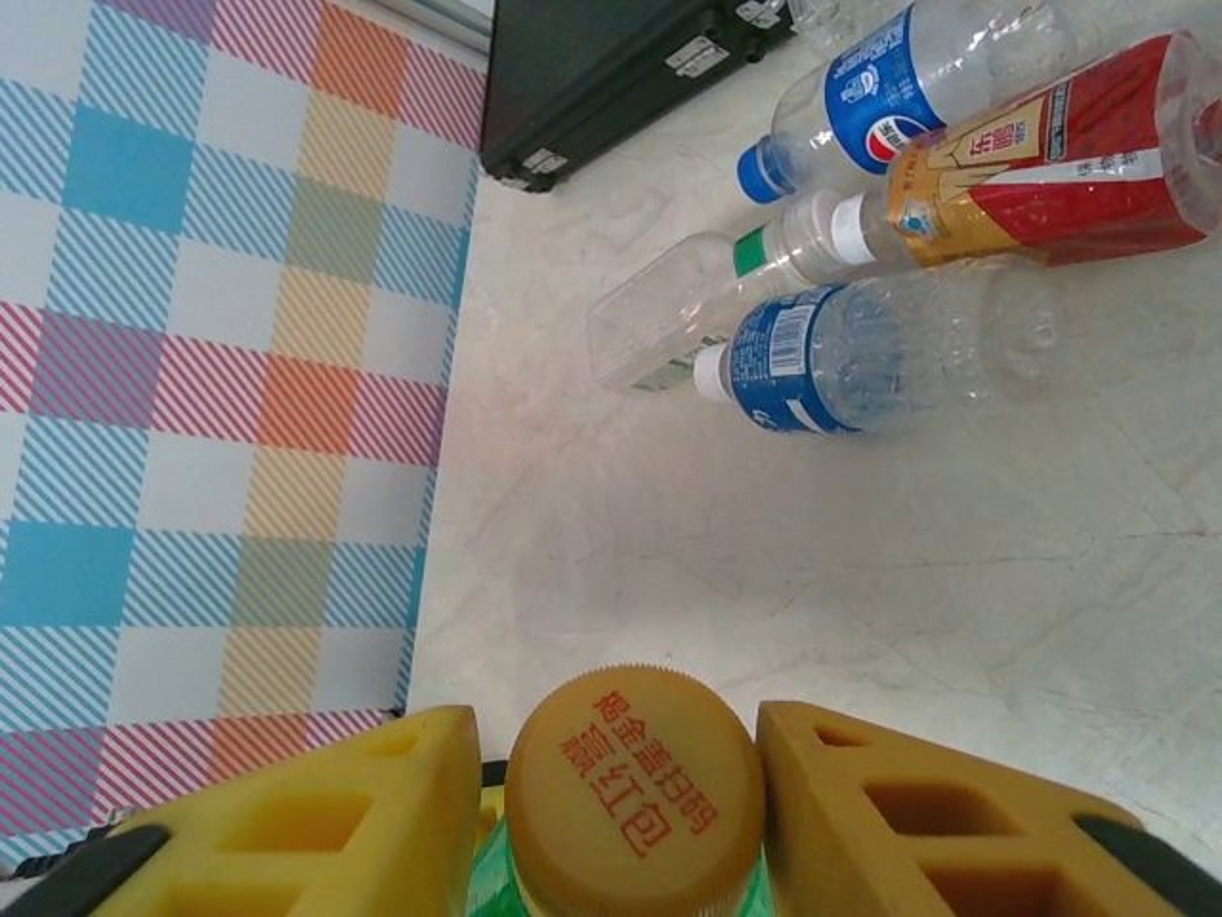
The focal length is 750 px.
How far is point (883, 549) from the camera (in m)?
0.33
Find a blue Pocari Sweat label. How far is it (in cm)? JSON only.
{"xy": [770, 352], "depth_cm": 31.7}
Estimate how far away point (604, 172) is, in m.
0.56
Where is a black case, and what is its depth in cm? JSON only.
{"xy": [583, 71], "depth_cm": 47.4}
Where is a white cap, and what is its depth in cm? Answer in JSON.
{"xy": [707, 371], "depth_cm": 37.3}
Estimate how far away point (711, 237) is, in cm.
37.9
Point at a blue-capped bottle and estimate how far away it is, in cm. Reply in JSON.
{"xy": [948, 58], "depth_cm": 27.8}
